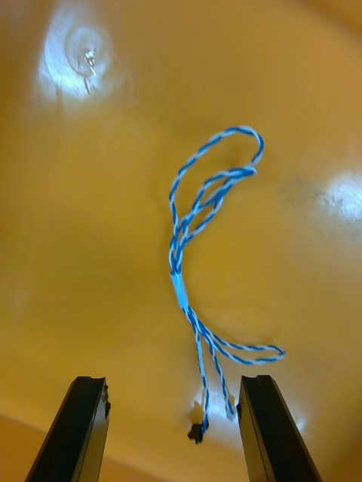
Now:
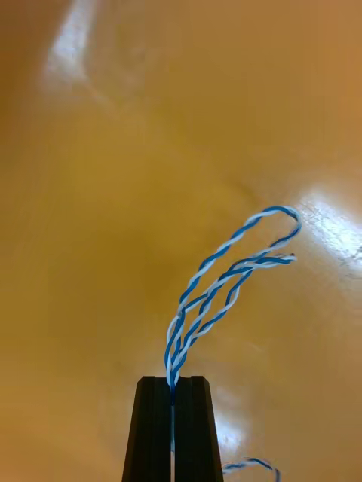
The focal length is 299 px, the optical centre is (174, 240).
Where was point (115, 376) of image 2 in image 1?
[120, 315]
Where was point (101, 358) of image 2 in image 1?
[106, 301]
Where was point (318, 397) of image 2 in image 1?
[291, 314]
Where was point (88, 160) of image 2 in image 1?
[70, 145]
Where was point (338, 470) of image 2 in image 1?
[325, 381]
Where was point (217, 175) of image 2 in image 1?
[165, 139]
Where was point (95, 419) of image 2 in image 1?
[111, 355]
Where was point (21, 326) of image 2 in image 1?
[43, 282]
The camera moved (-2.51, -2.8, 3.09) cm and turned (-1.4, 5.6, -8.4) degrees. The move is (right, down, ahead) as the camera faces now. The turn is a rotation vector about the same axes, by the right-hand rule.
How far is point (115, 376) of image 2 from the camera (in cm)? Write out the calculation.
Same point in image 1: (120, 315)
Lens distortion: small
With the camera's turn undone = (120, 315) rotated by (1.4, -5.6, 8.4) degrees = (80, 298)
Parallax in y = 298 − 376 = -78 px
Pixels from centre = 298 − 240 = 58 px
Depth = (focal length × move down − pixels from centre × move ahead) ÷ parallax = (299 × (-2.8) − 58 × 3.09) ÷ (-78) = (-837.2 − 179.22) ÷ (-78) = -1016.42 ÷ (-78) = 13.0 cm
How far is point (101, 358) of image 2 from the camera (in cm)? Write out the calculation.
Same point in image 1: (106, 301)
Lens distortion: small
With the camera's turn undone = (106, 301) rotated by (1.4, -5.6, 8.4) degrees = (67, 282)
Parallax in y = 282 − 358 = -76 px
Pixels from centre = 282 − 240 = 42 px
Depth = (focal length × move down − pixels from centre × move ahead) ÷ parallax = (299 × (-2.8) − 42 × 3.09) ÷ (-76) = (-837.2 − 129.78) ÷ (-76) = -966.98 ÷ (-76) = 12.7 cm
